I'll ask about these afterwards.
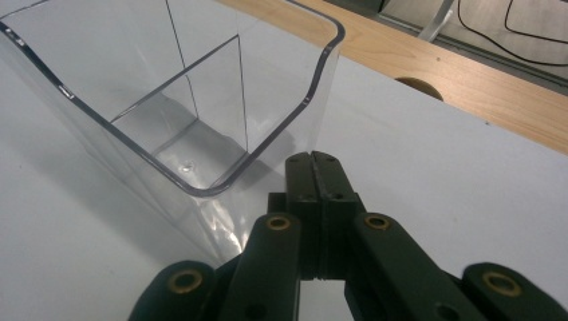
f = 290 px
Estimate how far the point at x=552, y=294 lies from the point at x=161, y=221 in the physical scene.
19.8 centimeters.
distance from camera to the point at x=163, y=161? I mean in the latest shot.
17.2 centimeters.
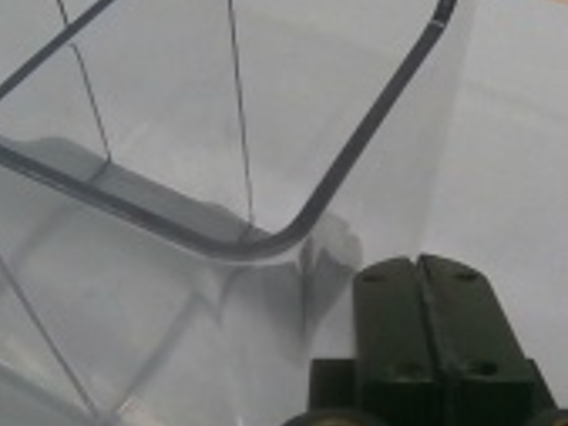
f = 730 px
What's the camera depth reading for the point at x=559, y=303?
16.3 centimeters.
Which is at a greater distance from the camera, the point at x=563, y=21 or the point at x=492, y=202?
The point at x=563, y=21.
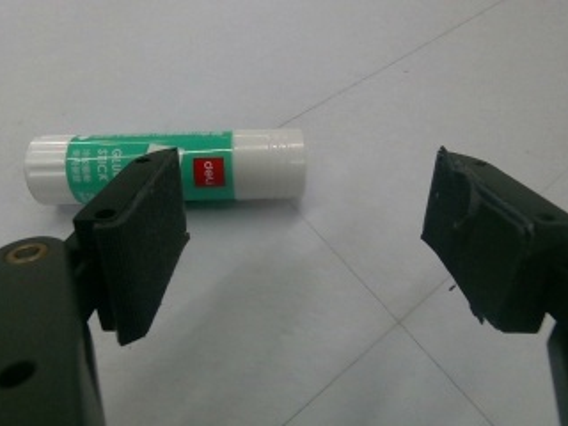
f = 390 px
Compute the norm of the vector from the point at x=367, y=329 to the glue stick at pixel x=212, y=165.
7.8 centimeters.
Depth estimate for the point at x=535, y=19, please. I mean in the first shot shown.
144.7 centimeters.
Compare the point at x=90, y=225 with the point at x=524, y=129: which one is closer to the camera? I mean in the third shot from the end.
The point at x=90, y=225.
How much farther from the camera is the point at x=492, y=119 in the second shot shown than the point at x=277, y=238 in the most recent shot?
5.5 centimeters.
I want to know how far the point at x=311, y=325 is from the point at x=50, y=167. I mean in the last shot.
10.6 centimeters.
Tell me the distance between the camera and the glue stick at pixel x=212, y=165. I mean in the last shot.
13.5 centimeters.
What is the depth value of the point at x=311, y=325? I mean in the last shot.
13.1 centimeters.
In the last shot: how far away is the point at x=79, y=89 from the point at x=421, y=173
16.3 centimeters.
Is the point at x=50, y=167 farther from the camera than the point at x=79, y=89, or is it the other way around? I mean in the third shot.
The point at x=79, y=89.
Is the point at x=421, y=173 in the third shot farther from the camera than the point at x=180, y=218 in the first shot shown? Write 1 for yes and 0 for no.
1
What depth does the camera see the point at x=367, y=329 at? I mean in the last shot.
13.1 centimeters.
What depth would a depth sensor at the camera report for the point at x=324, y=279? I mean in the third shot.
13.9 centimeters.
